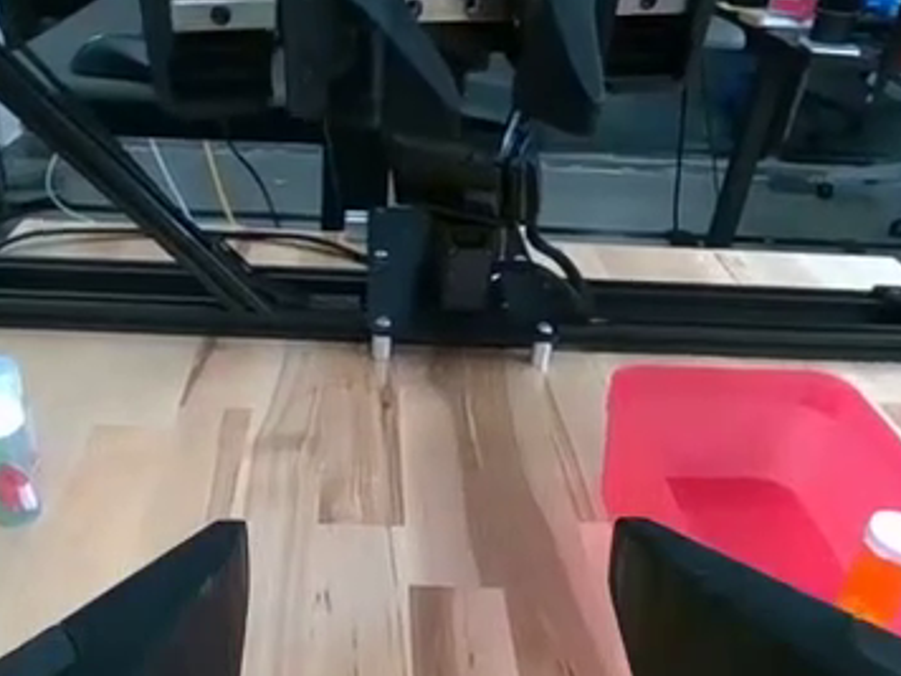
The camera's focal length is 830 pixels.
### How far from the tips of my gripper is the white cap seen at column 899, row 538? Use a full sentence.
The straight-line distance between the gripper tips and the white cap seen at column 899, row 538 is 300 millimetres.

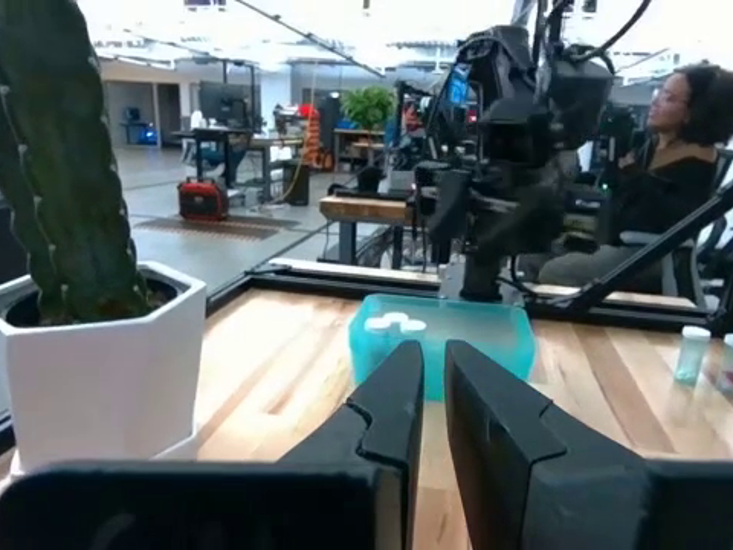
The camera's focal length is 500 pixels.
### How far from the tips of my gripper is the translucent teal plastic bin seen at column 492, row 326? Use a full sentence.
The straight-line distance between the gripper tips and the translucent teal plastic bin is 435 millimetres.

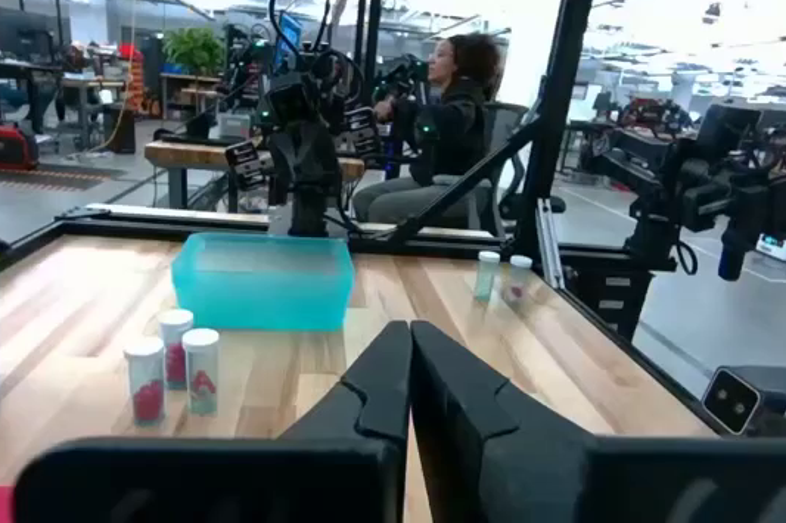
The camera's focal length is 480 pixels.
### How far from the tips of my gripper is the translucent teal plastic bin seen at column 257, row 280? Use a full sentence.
The straight-line distance between the gripper tips and the translucent teal plastic bin is 396 millimetres.

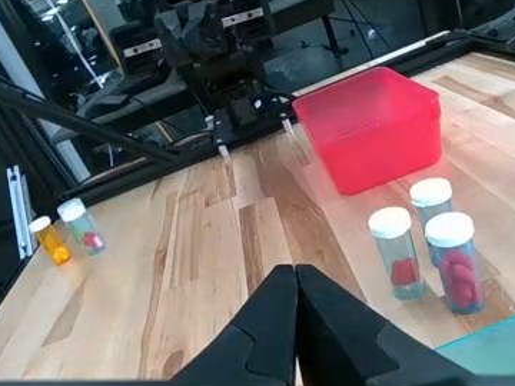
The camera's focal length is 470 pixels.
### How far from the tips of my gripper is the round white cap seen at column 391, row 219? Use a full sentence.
The straight-line distance between the gripper tips and the round white cap seen at column 391, row 219 is 205 millimetres.

